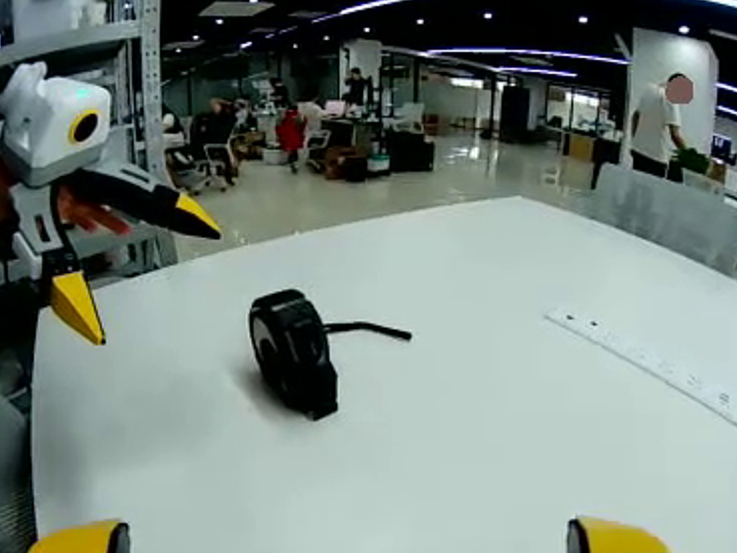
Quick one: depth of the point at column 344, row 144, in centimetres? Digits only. 522.2
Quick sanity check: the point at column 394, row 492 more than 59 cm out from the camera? No
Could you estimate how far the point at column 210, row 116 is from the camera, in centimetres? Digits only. 496.1
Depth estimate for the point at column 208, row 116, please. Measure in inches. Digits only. 195.1
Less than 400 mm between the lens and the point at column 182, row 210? Yes
